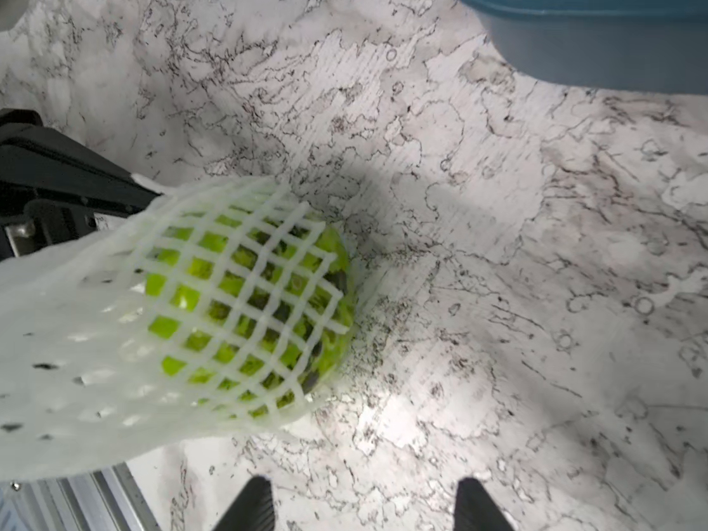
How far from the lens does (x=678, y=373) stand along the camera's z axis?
0.134m

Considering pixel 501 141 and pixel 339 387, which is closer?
pixel 501 141

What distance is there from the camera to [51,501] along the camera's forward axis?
11.30 inches

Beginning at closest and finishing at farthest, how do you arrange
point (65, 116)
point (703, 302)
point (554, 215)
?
1. point (703, 302)
2. point (554, 215)
3. point (65, 116)

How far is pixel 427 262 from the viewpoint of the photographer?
17.9 centimetres

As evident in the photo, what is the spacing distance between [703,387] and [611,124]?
8.6cm

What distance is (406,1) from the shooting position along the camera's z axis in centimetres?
20.0

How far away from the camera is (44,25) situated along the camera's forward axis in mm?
366

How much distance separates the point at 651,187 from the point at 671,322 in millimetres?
43

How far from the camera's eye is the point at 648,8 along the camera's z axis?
9.1cm

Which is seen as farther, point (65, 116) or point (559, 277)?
point (65, 116)

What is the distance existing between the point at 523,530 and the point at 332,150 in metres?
0.168

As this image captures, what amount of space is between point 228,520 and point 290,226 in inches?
3.56

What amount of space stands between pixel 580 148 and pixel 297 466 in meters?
0.173

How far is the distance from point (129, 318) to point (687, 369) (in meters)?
0.170

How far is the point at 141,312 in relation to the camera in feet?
0.402

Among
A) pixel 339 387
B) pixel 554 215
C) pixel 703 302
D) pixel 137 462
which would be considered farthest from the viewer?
pixel 137 462

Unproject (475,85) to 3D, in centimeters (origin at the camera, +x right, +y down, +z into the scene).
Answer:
(5.1, -7.1, 17.9)

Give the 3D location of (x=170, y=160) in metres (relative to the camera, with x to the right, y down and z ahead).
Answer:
(-0.114, -0.061, 0.268)

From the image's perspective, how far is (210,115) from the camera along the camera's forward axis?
0.255 m

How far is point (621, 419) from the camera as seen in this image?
139 millimetres

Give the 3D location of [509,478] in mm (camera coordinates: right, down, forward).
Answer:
(57, 72, 154)

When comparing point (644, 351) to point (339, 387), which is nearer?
point (644, 351)
